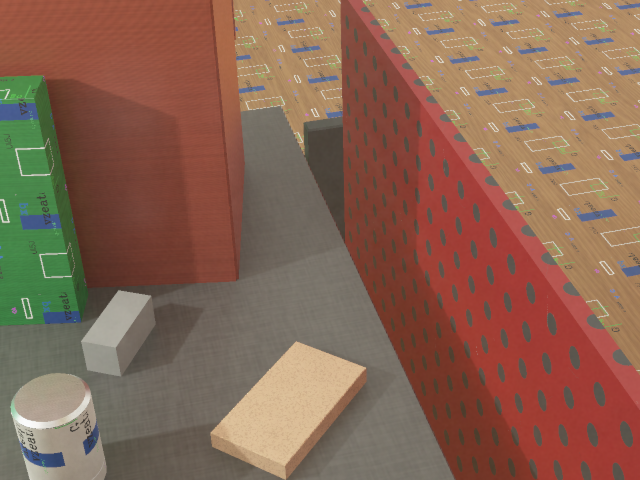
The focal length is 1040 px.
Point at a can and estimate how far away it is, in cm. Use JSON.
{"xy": [58, 429], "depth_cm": 95.1}
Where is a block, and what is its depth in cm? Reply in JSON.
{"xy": [118, 333], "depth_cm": 115.3}
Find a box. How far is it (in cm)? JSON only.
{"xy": [289, 409], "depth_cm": 107.7}
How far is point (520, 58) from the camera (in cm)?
371.3
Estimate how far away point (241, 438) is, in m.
1.045
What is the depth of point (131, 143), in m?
1.178
